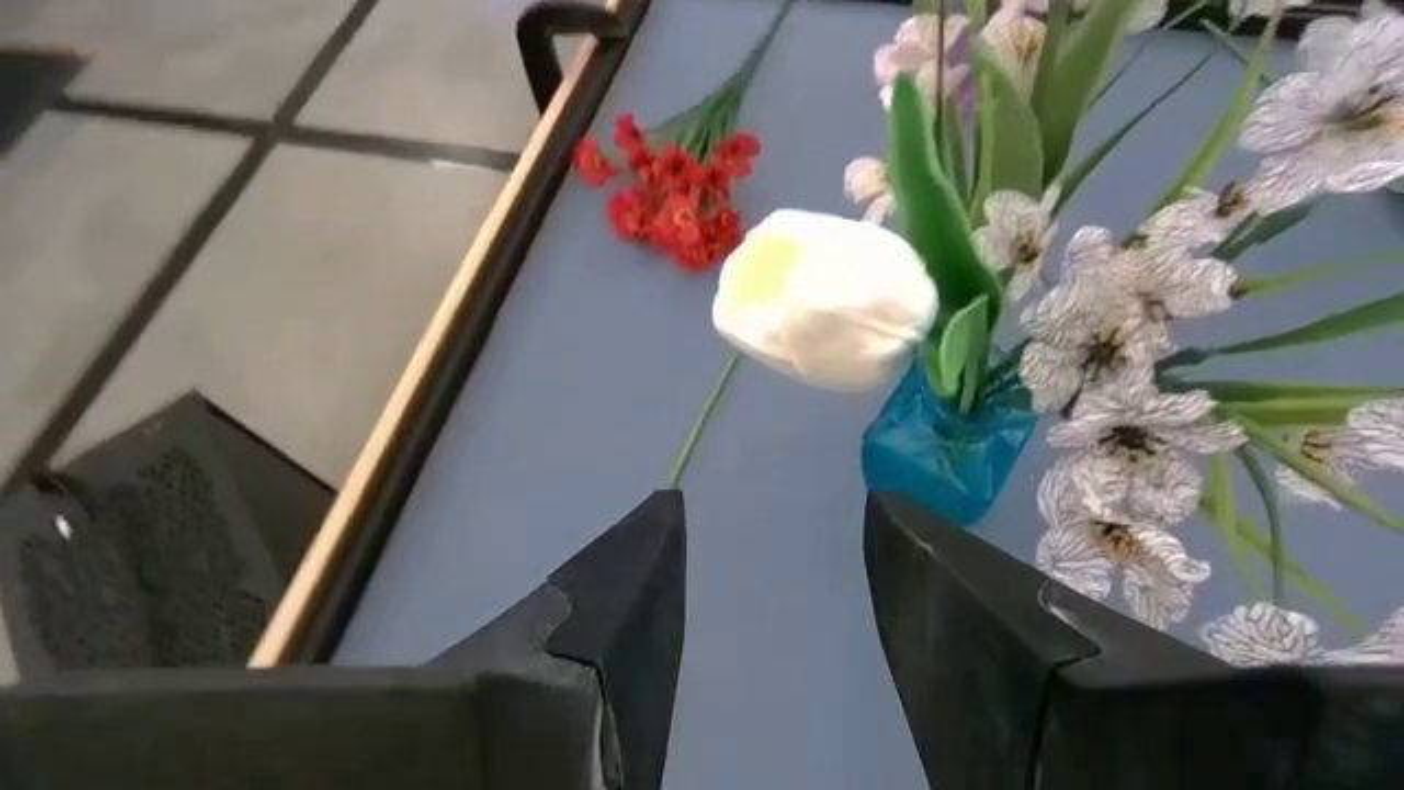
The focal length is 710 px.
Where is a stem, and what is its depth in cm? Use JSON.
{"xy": [725, 380], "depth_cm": 45.9}
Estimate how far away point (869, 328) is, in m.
0.129
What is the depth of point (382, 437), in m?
0.447
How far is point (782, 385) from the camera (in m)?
0.460
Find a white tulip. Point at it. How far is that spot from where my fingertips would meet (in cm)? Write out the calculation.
Where the fingertips would meet: pixel (775, 527), depth ≈ 11.0 cm
White tulip: pixel (825, 292), depth ≈ 12.4 cm
Forward = object depth − fingertip depth = 12.4 − 11.0 = 1.4 cm
Right of the fingertips ≈ 1.0 cm
Down from the fingertips ≈ -3.8 cm
Total distance = √(forward² + right² + down²) = √(1.4² + 1.0² + (-3.8)²) = 4.2 cm
